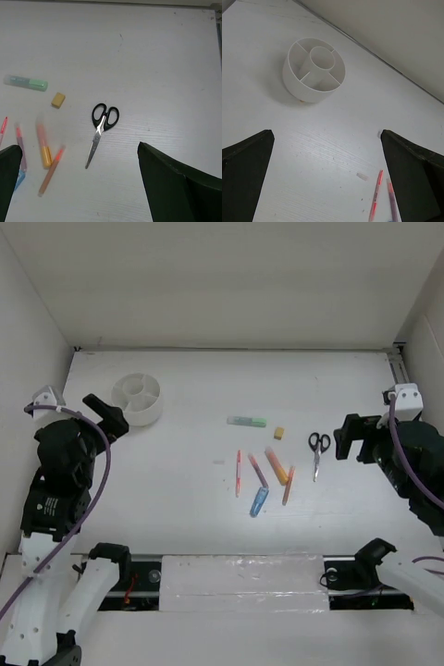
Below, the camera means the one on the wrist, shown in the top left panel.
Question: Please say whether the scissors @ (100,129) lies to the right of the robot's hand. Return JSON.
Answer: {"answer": true}

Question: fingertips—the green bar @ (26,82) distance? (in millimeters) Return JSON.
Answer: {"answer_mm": 417}

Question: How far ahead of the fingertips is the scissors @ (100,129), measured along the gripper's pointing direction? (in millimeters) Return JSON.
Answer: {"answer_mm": 209}

